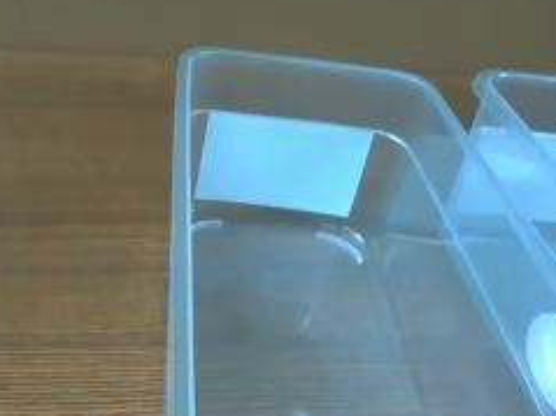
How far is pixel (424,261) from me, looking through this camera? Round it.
42 cm
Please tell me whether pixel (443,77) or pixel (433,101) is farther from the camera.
pixel (443,77)
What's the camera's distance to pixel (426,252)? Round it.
42 cm
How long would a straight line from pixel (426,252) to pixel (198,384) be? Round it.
16 cm
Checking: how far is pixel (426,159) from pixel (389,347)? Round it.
10 cm
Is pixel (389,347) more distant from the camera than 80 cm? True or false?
false
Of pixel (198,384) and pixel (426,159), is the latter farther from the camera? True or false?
true
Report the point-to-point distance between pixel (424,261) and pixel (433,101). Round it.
8 cm
